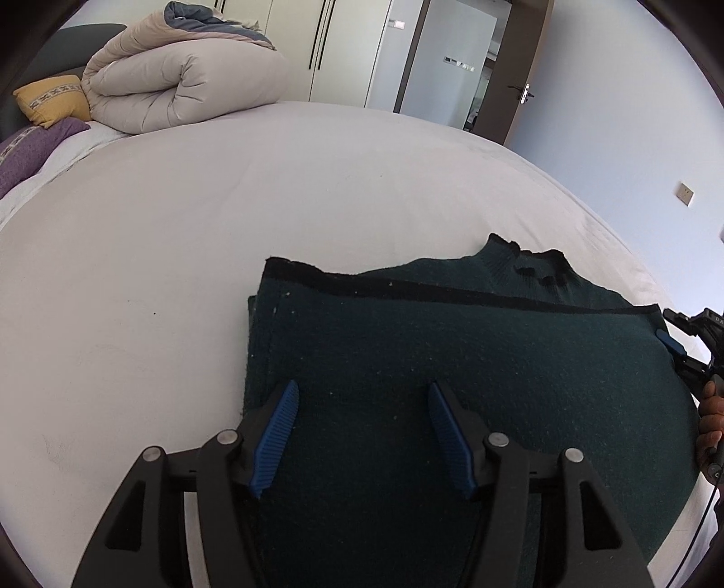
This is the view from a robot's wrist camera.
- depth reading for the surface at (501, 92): 60 in
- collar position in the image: (530, 267)
